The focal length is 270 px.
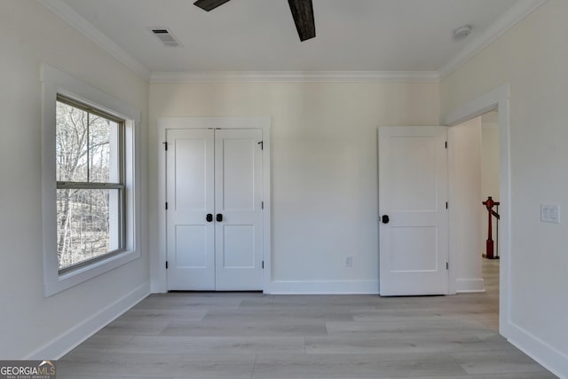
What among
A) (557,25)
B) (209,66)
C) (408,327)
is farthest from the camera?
(209,66)

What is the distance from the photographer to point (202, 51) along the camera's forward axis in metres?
2.73

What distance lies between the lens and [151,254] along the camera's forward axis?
329cm

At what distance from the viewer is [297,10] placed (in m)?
1.61

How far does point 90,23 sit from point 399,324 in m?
3.85

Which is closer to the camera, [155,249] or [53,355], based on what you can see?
[53,355]

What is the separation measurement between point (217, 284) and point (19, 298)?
6.06 feet

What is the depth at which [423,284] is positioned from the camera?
315 cm

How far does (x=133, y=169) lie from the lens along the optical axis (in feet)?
9.70

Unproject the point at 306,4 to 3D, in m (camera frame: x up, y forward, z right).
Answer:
(1.10, 1.58, 0.13)

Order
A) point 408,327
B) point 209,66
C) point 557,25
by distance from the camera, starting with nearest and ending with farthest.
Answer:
point 557,25 < point 408,327 < point 209,66

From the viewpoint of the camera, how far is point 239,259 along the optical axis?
3273 mm

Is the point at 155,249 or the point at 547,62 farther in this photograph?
the point at 155,249

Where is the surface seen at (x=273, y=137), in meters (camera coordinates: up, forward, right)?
(0.64, 3.26, -0.13)

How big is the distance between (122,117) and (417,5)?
2932 mm

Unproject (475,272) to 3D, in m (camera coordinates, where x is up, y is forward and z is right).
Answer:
(-1.02, 3.26, 2.35)

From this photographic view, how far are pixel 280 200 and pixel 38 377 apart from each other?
2.46 metres

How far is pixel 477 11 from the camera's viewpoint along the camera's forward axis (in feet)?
6.98

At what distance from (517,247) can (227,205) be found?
2829mm

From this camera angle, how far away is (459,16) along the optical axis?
7.20 feet

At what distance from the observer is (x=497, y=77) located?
92.4 inches

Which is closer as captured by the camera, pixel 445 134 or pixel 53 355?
pixel 53 355

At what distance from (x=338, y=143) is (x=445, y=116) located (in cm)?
129
